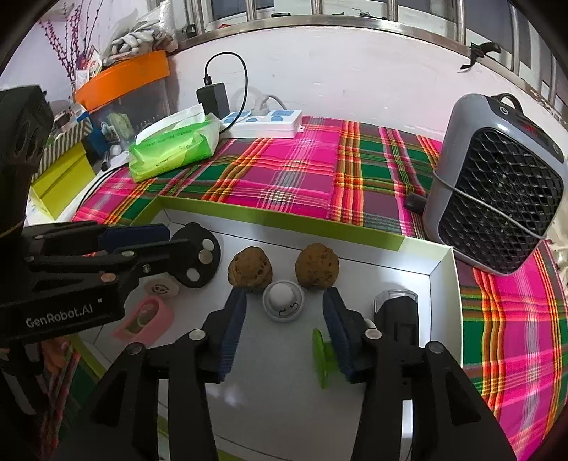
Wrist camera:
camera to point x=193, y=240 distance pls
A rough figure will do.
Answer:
~15 centimeters
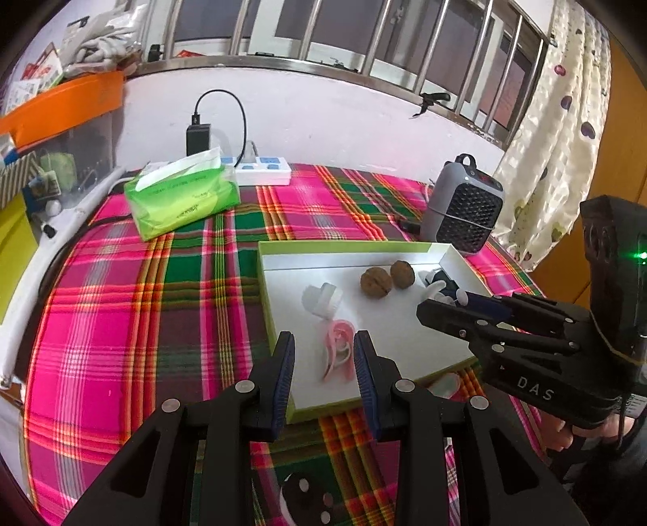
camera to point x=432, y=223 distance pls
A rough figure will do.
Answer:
~31 centimeters
